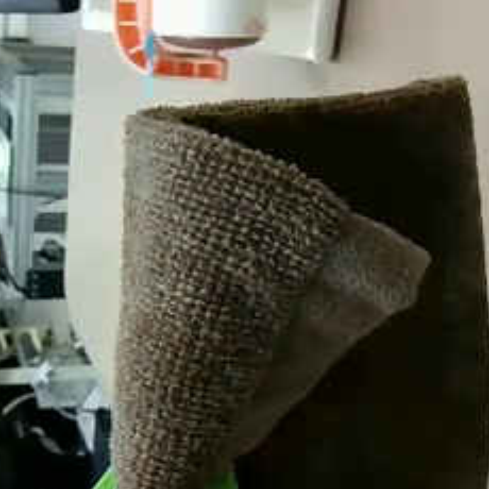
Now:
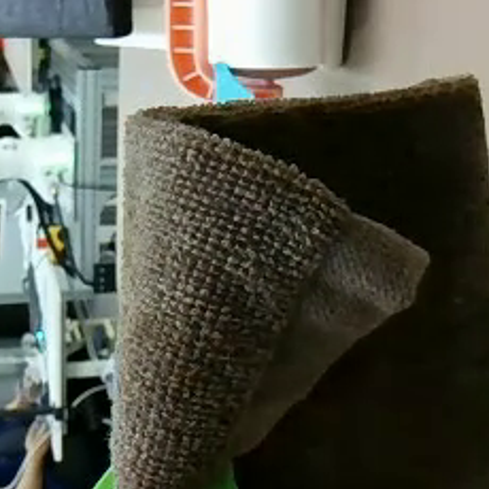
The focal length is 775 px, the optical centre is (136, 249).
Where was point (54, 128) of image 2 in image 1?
out of view
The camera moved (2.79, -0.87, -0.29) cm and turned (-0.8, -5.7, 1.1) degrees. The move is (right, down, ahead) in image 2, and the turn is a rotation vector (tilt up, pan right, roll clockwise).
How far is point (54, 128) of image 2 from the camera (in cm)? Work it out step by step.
In image 1: out of view, so can't triangulate
Depth ≈ 230.3 cm
